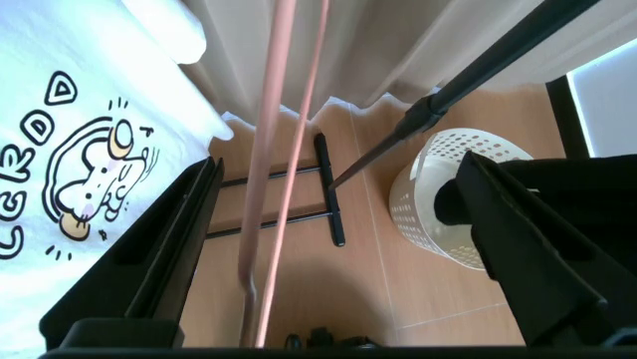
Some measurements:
Are the camera and the point at (x=169, y=147) separated by more than 1000 millimetres? Answer: no
If you stretched a string from the point at (x=169, y=147) straight to the point at (x=383, y=291), how long would it be? Answer: 888 millimetres
Which sits closer to the camera, the point at (x=77, y=46) or the point at (x=299, y=245), in this frame? Answer: That's the point at (x=77, y=46).
Compare the depth of the point at (x=405, y=251) and the point at (x=319, y=49). Which is farther? Answer: The point at (x=405, y=251) sits farther back.
How far off is the point at (x=383, y=291) from whoever took this picture? Answer: The point at (x=383, y=291) sits about 1143 millimetres away.
how far away is the point at (x=230, y=159) from the camera in this shot Answer: Approximately 1162 millimetres.
Estimate the true distance between the point at (x=319, y=49) and the point at (x=299, y=245). Answer: approx 684 millimetres
